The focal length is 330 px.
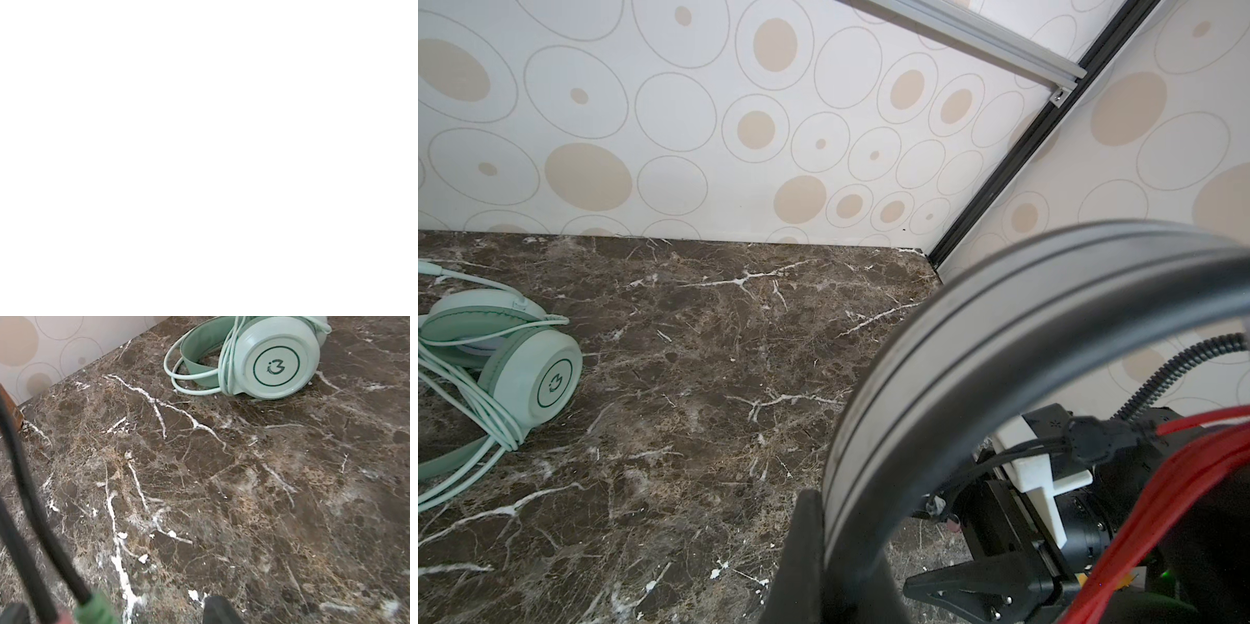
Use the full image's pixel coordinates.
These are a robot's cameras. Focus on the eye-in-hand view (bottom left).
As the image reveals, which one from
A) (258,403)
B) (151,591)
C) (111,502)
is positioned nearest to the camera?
(151,591)

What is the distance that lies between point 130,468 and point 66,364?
38.7cm

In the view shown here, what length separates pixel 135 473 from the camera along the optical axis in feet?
1.42

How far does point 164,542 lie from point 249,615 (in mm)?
102

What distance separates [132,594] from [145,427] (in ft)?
0.75

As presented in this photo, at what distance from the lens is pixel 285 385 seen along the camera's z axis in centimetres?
44.6

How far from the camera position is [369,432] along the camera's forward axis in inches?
16.27

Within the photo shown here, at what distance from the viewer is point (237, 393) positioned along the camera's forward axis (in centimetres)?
46.1

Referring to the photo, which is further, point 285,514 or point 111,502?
point 111,502

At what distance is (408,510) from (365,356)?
0.723 ft

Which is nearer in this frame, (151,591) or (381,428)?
(151,591)

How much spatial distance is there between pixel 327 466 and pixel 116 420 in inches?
11.59

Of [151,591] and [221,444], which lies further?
[221,444]

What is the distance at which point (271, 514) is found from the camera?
37.1cm

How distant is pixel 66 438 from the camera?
1.663 feet

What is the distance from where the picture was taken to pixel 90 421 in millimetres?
521

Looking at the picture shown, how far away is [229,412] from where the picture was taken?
47.2 cm

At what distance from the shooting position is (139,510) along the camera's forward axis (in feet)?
1.30

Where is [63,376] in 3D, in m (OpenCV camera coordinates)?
(-0.322, -0.200, 0.694)

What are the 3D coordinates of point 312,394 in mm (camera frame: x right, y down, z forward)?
(129, -92, 464)

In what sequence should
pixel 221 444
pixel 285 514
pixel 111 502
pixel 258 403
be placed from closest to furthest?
pixel 285 514 → pixel 111 502 → pixel 221 444 → pixel 258 403

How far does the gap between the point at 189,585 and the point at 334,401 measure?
27.2 centimetres

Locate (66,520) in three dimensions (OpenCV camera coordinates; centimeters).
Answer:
(-17.7, 6.2, 40.6)
